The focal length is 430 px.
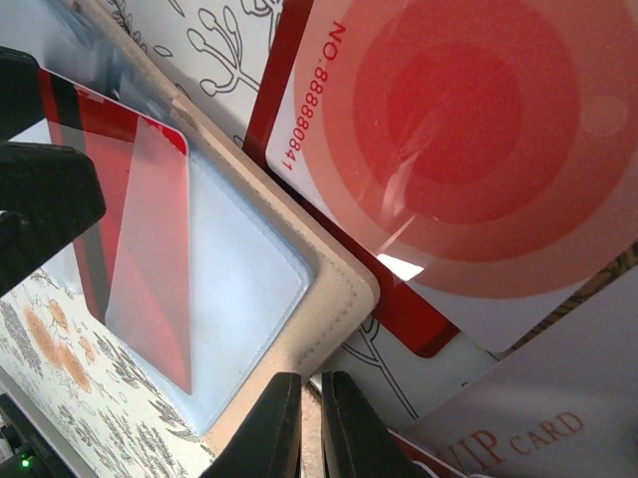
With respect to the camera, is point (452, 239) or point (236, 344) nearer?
point (452, 239)

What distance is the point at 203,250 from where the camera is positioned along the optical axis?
9.9 centimetres

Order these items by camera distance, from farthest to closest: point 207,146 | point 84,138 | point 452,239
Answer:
point 84,138
point 207,146
point 452,239

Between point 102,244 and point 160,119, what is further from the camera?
point 102,244

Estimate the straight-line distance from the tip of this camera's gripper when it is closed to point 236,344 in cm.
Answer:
2.4

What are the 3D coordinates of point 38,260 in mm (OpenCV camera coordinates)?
(-56, 4, 83)

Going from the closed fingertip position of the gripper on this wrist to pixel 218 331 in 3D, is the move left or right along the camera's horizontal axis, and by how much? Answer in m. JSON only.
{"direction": "left", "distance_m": 0.025}

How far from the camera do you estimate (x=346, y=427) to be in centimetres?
6.6

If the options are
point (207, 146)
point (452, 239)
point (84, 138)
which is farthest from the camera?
point (84, 138)

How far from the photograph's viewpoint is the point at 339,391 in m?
0.080

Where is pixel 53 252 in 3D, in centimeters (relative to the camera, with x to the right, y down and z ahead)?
(-5.4, 0.3, 8.5)

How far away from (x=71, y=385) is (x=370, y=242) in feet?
0.835

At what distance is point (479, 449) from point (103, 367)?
183 mm

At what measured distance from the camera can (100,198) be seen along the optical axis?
3.39 inches

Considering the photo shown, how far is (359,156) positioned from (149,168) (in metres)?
0.054

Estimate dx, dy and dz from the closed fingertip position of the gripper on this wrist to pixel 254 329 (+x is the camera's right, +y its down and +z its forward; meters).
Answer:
(-0.015, -0.014, 0.004)

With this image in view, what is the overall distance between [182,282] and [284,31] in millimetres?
67

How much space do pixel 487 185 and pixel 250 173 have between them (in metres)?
0.044

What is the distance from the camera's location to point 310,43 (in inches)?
2.69

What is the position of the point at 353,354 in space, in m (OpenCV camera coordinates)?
(0.007, 0.024, 0.090)

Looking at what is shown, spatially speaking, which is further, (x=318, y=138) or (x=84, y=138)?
(x=84, y=138)

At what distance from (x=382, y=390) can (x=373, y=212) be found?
0.129ft

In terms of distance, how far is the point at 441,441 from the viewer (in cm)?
8.2

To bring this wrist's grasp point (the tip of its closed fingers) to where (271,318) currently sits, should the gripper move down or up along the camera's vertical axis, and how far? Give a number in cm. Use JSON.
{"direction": "up", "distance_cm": 1.7}

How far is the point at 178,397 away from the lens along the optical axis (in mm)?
139

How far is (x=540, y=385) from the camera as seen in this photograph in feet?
0.213

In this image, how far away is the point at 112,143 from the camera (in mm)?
103
